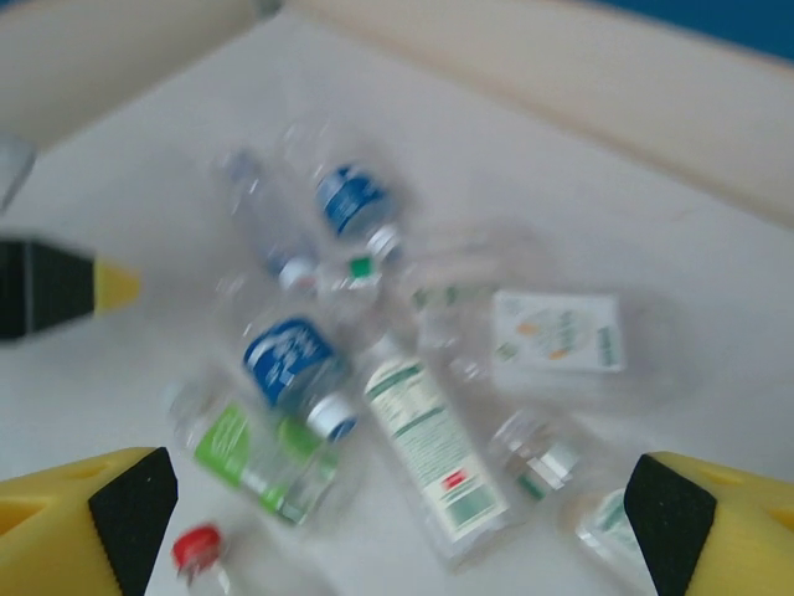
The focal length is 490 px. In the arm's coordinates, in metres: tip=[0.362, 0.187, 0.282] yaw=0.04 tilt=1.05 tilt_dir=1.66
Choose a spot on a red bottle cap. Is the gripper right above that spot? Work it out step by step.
Red bottle cap: at (196, 545)
Going straight down, the gripper lands at: (433, 574)
Error right in the picture ≈ -0.147 m
Error up in the picture ≈ 0.012 m
Picture right, in the arm's axes = (cos(yaw), sin(yaw)) = (cos(0.04), sin(0.04)) = (0.999, 0.040)
Picture up, in the arm's axes = (-sin(yaw), cos(yaw)) = (-0.040, 0.999)
Move = error right · picture right + error up · picture up = -0.147 · (0.999, 0.040) + 0.012 · (-0.040, 0.999) = (-0.147, 0.006) m
Target = tip + move = (0.362, 0.187) + (-0.147, 0.006) = (0.215, 0.193) m
Length of the move = √((-0.147)² + 0.006²) = 0.147 m
Lined up (within 0.02 m)? 0.147 ≥ 0.02, so no
